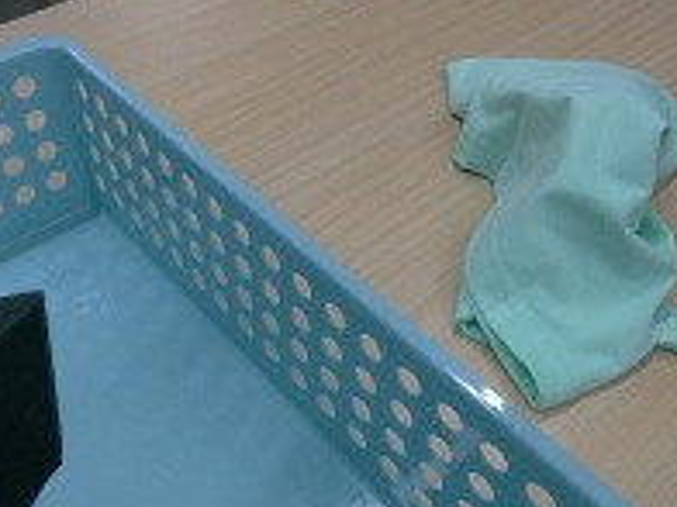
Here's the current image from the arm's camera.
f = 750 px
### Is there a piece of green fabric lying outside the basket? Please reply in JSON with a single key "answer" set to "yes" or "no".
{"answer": "yes"}

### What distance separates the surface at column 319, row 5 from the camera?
The depth is 48.7 centimetres.

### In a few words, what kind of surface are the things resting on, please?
A light wood-grain surface

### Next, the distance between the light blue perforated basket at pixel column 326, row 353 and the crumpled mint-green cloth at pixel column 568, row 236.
The distance is about 11.6 centimetres.

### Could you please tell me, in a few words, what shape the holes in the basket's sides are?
Round or oval

